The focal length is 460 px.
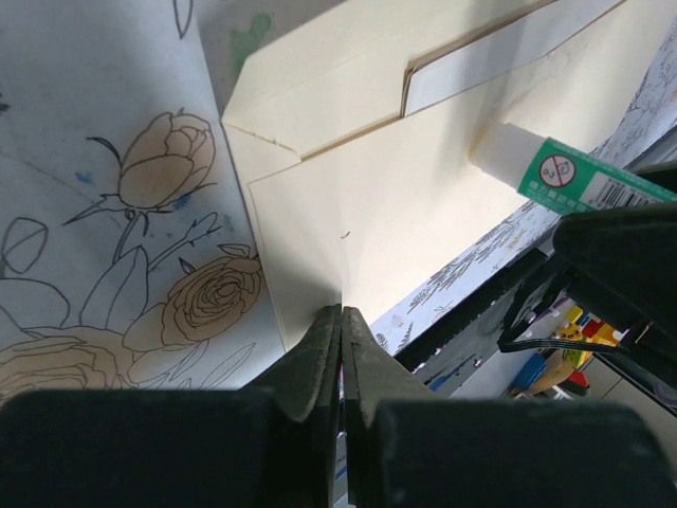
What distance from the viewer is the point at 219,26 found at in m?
0.070

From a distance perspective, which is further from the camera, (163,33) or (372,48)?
(372,48)

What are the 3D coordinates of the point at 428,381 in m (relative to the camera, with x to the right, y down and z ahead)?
(0.062, 0.088, 0.311)

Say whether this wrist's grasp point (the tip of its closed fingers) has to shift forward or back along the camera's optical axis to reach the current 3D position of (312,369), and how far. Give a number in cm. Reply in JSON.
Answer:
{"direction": "back", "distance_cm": 5.9}

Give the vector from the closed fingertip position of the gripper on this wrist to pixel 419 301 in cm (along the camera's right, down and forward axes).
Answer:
(3.6, 0.1, 5.6)

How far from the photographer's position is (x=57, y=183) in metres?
0.068

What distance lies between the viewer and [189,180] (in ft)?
0.273

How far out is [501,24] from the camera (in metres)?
0.119

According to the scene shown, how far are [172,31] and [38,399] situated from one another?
2.11 inches

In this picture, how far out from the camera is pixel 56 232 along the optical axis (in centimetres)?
7.2

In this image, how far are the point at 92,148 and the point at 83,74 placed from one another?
1.1 cm

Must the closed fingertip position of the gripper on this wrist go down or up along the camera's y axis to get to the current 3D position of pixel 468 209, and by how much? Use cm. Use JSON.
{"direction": "up", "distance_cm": 3.8}

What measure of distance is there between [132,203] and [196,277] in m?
0.025

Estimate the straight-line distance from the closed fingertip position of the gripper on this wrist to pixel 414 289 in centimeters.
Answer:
5.0

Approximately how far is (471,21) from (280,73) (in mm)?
56

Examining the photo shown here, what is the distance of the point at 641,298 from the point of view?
0.411ft

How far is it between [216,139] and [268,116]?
11 mm

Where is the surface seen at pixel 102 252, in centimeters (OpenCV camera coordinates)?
(-4.1, 0.0, 8.0)

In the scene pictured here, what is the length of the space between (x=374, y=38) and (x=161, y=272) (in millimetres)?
64

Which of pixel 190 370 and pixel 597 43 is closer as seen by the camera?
pixel 190 370

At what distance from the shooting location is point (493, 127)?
14.7 centimetres

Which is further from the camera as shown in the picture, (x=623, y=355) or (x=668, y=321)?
(x=623, y=355)

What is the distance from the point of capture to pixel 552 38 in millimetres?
142

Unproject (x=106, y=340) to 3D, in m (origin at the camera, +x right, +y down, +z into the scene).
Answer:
(-0.047, 0.017, 0.092)

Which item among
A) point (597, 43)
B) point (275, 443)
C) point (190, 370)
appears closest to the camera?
point (275, 443)

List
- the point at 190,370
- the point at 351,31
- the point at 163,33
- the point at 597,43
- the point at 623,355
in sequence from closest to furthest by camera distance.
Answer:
1. the point at 163,33
2. the point at 351,31
3. the point at 190,370
4. the point at 597,43
5. the point at 623,355

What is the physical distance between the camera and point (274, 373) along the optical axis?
0.089 m
